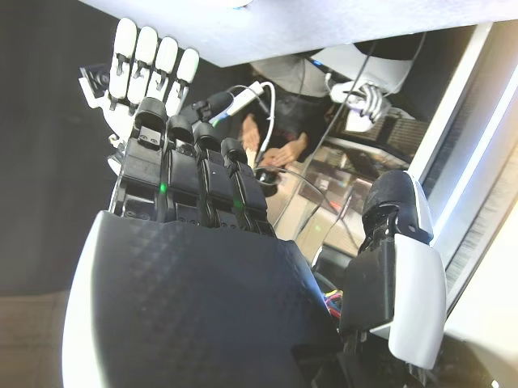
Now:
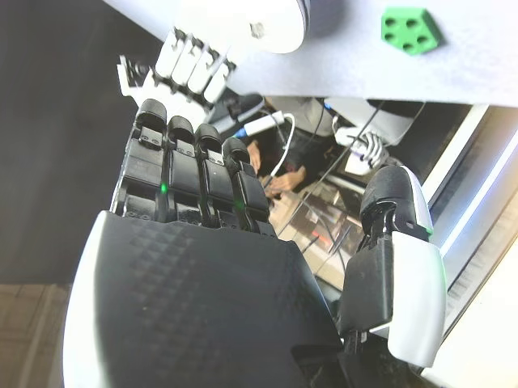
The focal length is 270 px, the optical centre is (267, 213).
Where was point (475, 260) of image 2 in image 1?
[489, 204]
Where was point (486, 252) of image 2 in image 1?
[501, 194]
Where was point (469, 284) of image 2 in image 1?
[484, 231]
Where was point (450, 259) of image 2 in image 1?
[461, 207]
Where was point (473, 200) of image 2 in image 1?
[482, 139]
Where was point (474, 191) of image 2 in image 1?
[482, 130]
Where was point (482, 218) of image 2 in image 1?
[493, 158]
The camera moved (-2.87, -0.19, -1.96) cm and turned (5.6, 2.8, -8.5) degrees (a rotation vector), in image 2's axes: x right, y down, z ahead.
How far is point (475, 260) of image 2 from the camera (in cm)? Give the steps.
In image 1: (489, 204)
Lens distortion: too large to triangulate
Depth ≈ 42.4 cm
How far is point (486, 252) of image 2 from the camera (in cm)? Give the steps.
In image 1: (501, 194)
Lens distortion: too large to triangulate
Depth ≈ 41.7 cm
